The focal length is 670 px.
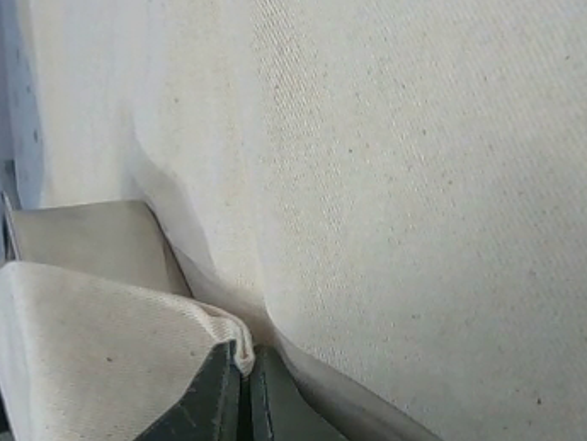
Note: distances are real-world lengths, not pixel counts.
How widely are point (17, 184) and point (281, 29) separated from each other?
0.66m

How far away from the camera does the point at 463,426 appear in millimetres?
90

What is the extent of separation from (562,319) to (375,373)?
0.133ft

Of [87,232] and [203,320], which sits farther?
[87,232]

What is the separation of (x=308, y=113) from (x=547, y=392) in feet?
0.20

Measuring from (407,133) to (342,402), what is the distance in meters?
0.05

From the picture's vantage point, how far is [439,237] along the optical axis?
9.1 cm

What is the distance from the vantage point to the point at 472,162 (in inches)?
3.30

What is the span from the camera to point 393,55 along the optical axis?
9.6cm

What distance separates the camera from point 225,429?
0.09 meters

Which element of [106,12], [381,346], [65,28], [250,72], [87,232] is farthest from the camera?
[65,28]

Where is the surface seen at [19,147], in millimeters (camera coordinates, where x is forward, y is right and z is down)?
(613, -254, -68)

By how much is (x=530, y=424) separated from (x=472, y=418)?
0.01 metres

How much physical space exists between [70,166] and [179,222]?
0.613ft

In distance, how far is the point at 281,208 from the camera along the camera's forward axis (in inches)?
5.06

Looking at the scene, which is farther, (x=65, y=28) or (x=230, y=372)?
(x=65, y=28)

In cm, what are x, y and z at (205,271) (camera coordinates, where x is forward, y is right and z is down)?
(17.2, -2.3, 1.3)

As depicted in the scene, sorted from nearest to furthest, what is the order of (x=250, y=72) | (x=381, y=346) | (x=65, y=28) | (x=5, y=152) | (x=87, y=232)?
(x=381, y=346)
(x=250, y=72)
(x=87, y=232)
(x=65, y=28)
(x=5, y=152)

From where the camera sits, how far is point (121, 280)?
0.576 ft

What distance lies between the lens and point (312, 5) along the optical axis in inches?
4.45

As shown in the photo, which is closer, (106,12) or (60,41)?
(106,12)

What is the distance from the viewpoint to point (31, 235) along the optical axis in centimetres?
18.2

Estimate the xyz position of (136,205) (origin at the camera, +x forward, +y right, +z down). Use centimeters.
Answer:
(20.3, -4.8, -0.5)
